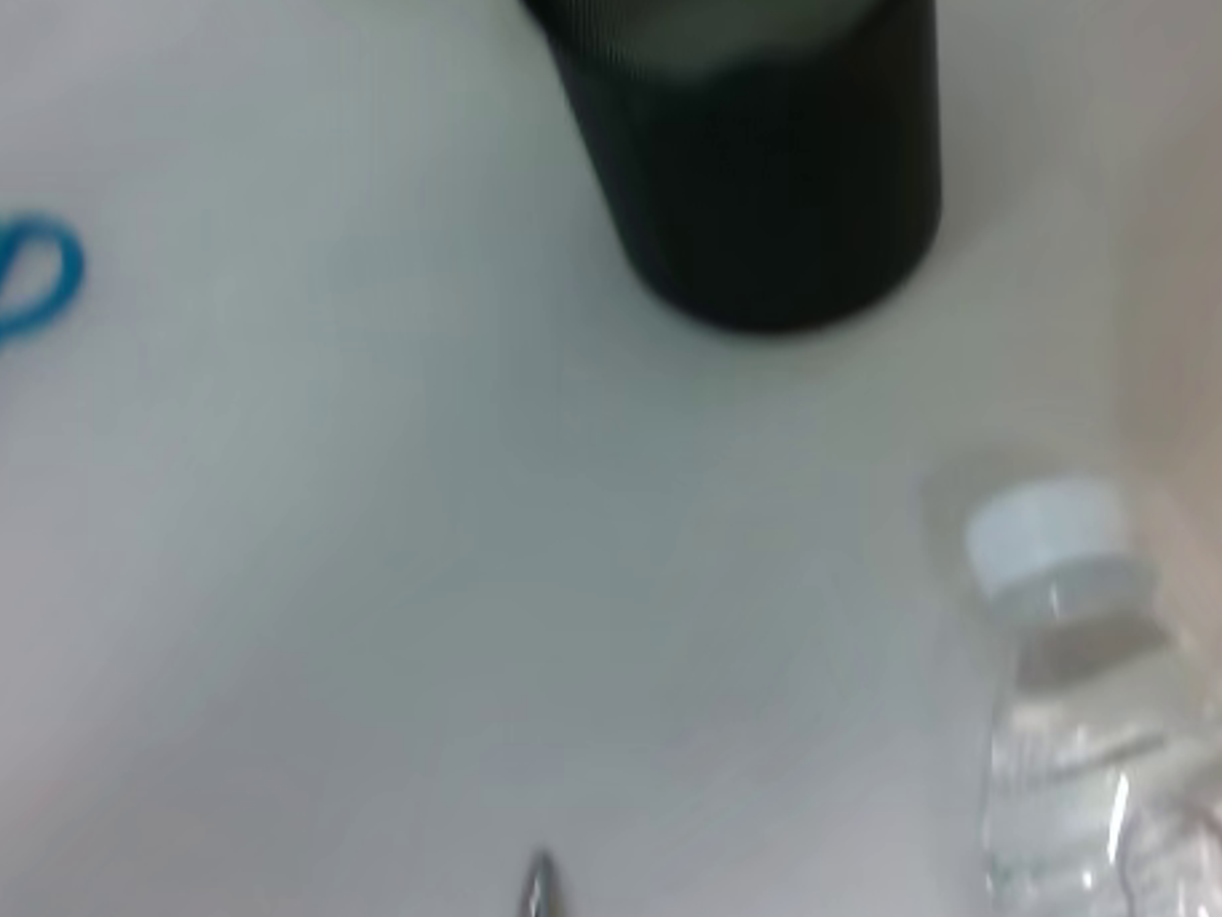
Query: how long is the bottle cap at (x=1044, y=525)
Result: 3.3 cm
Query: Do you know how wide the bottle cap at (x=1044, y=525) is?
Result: 1.7 cm
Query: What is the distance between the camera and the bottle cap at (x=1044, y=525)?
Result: 33.6 cm
